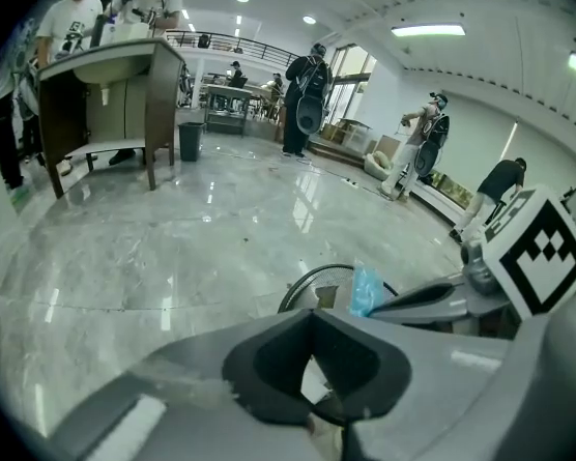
Prompt: Can you tell me which is farther away, the bag at x=365, y=290 or point x=438, y=142? Answer in a sentence.
Response: Point x=438, y=142 is farther.

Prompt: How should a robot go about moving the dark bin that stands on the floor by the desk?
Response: Grip it firmly by the rim and keep it upright so that anything inside doesn't spill.

Prompt: In terms of distance from the camera, by what margin does point x=391, y=124 exceed point x=452, y=207? Tell me briefly.
Response: Around 0.95 m deeper.

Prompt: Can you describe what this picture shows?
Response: A wide-angle view from a gripper looks across a large, bright room with a shiny grey floor, where several people stand near tables and windows, some of them wearing backpacks.

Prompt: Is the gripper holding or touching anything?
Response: There is a crumpled light blue piece of material by the gripper's fingers, but it isn't clear whether they are touching it.

